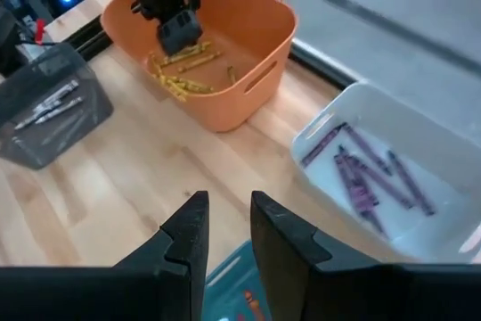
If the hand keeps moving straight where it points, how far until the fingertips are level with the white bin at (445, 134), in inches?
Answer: 8.3 in
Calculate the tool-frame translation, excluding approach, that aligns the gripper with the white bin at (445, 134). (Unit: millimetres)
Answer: right 253 mm; down 30 mm
